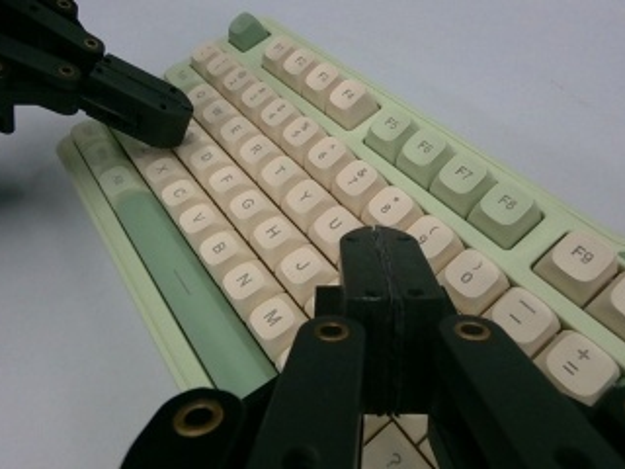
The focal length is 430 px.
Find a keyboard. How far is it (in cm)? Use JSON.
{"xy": [307, 161], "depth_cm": 17.6}
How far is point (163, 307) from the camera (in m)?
0.156
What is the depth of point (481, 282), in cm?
13.1
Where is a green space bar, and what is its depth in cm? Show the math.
Location: (239, 366)
Edges: (169, 306), (210, 278)
Span in pixels = sqrt((210 - 169)**2 + (306 - 278)**2) = 50 px
Real span ~ 1.7 cm
Distance = focal length * real span / span in pixels = 430 * 1.7 / 50 = 14.6 cm
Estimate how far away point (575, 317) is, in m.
0.125
